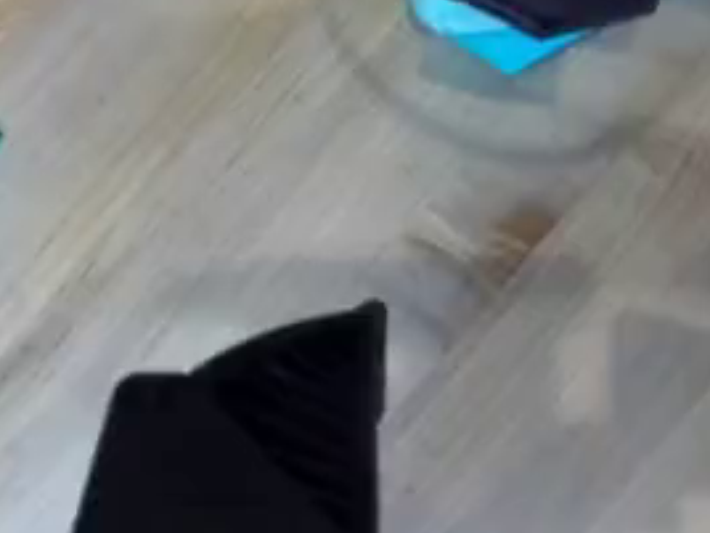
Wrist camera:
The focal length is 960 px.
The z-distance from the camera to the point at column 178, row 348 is 39.7 centimetres.
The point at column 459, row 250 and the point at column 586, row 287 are 5.4 centimetres apart.
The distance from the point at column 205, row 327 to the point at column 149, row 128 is 8.7 centimetres.
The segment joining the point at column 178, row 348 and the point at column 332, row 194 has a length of 8.9 centimetres.
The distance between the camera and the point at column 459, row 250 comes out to 39.7 centimetres.
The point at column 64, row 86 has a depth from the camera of 41.3 centimetres.
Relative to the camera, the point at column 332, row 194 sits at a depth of 40.2 centimetres.
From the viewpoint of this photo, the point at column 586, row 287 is 39.4 centimetres away.
